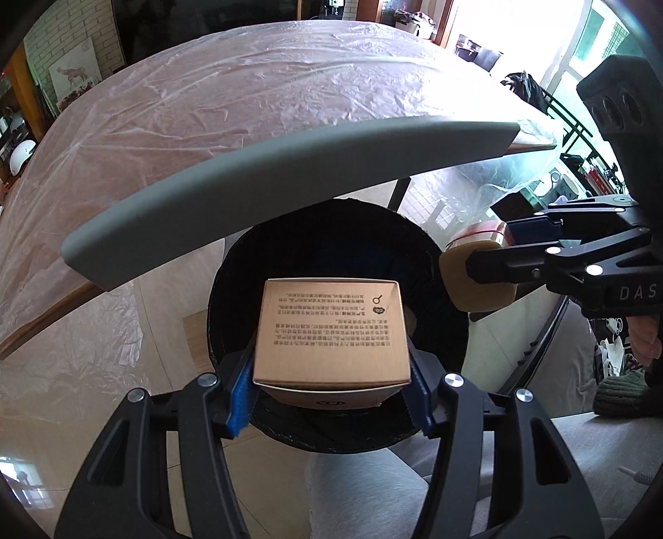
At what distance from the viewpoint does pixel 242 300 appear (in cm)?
21.9

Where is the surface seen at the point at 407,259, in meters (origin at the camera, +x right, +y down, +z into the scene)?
(0.082, -0.013, 0.259)

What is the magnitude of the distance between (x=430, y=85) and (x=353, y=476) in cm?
41.1

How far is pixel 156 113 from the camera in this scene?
13.0cm

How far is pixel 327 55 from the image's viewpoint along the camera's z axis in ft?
0.619

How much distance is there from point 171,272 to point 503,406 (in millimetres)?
1172

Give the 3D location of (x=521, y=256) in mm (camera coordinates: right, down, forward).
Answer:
(92, -7, 96)

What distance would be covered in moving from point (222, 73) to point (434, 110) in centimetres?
18.3

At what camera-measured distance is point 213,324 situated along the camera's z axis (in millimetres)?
187

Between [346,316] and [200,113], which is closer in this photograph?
[346,316]

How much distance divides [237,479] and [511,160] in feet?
3.790

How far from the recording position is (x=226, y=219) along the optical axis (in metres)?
0.101

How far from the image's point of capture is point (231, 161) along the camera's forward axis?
8.3 centimetres

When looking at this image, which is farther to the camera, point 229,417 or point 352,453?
point 352,453

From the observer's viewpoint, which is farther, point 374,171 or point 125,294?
point 125,294

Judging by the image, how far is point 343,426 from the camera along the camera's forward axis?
8.07 inches

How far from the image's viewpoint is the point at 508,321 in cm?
95.1

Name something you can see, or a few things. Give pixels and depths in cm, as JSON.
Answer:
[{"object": "black-lined trash bin", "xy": [439, 332], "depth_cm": 23.2}, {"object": "tan cardboard box", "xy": [332, 332], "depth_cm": 9.2}]
